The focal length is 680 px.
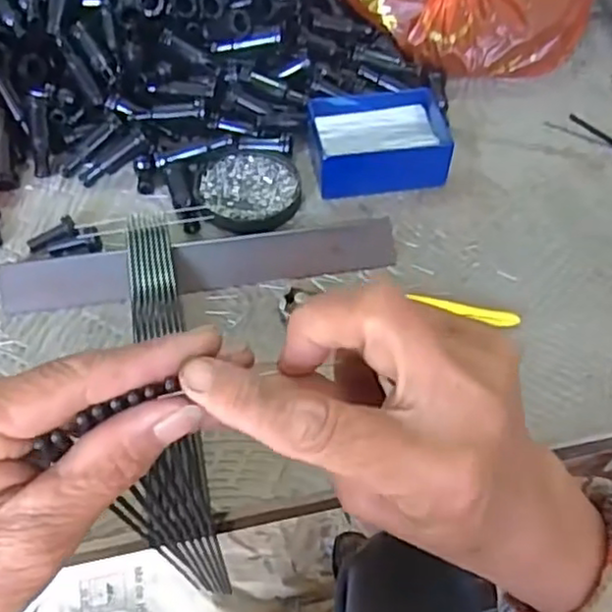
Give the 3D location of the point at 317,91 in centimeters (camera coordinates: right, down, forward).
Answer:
(1.1, -19.1, 59.4)

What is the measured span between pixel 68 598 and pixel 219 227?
2.454ft

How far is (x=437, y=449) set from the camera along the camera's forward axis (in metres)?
0.185

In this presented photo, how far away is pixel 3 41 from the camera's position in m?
0.569

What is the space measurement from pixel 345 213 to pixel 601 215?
214 mm

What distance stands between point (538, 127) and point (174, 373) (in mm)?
533

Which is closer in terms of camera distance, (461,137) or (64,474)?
(64,474)

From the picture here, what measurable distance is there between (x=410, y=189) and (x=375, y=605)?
33.8cm

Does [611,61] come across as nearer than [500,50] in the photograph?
No

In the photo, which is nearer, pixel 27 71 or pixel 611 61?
pixel 27 71

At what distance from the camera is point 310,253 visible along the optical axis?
0.515 m

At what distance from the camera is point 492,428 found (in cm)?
19.4

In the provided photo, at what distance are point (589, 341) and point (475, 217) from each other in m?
0.141

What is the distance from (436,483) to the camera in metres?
0.184

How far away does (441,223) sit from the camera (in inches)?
21.66

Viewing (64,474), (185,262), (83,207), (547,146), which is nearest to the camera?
(64,474)

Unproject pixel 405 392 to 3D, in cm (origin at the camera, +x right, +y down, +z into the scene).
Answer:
(2.8, 2.5, 19.4)

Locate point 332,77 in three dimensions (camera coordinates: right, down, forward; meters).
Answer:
(0.025, -0.216, 0.628)

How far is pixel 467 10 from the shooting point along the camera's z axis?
63.3 centimetres

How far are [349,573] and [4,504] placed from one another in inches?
18.23

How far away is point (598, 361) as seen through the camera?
466mm

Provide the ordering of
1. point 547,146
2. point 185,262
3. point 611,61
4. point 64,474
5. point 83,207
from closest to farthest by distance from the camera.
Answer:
point 64,474, point 185,262, point 83,207, point 547,146, point 611,61

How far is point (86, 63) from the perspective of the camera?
0.581m
